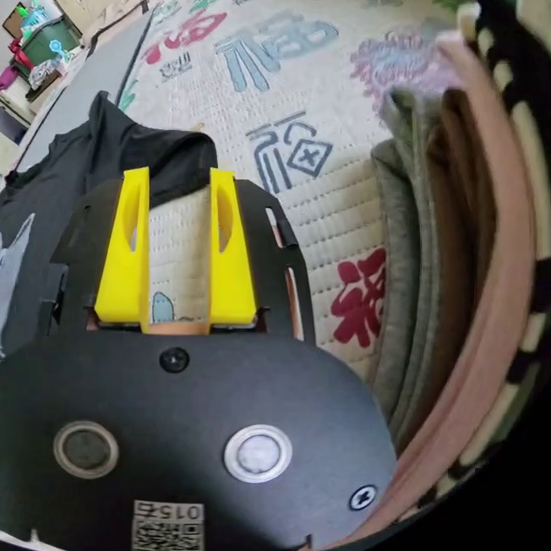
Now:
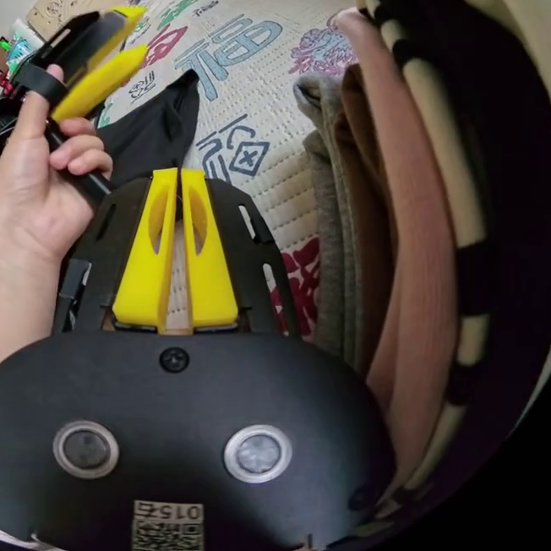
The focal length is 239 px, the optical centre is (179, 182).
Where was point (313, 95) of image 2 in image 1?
[404, 106]
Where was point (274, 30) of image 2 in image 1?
[329, 31]
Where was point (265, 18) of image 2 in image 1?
[318, 18]
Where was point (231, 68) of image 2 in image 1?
[284, 61]
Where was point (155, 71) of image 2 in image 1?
[190, 53]
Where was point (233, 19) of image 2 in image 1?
[281, 14]
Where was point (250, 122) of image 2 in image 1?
[310, 120]
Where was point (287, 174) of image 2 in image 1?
[351, 180]
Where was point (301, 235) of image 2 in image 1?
[365, 244]
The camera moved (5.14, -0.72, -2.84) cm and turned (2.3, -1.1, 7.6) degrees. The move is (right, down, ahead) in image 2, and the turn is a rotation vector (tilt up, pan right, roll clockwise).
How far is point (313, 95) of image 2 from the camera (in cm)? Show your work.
Match in image 1: (404, 106)
Lens distortion: too large to triangulate
Depth by eye ≈ 13.7 cm
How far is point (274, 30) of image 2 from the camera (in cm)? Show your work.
Match in image 1: (329, 31)
Lens distortion: too large to triangulate
Depth by eye ≈ 30.1 cm
